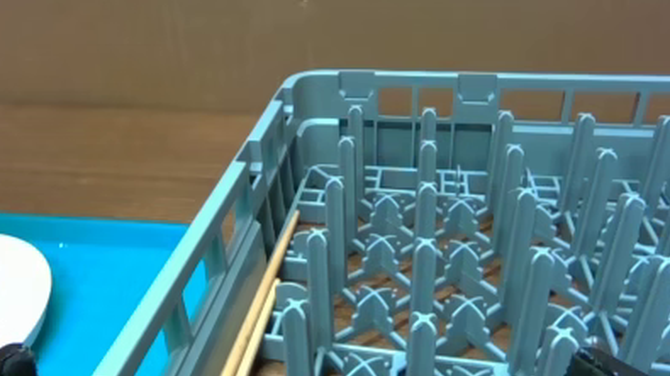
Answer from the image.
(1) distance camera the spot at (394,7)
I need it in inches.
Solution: About 22.0 inches.
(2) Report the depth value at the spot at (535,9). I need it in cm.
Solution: About 53.8 centimeters.
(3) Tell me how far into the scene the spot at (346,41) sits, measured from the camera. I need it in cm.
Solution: About 58.4 centimeters.
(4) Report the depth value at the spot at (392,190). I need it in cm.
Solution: About 45.4 centimeters.
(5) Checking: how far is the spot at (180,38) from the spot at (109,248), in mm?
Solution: About 291 millimeters.
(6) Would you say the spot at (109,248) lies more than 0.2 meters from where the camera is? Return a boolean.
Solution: True
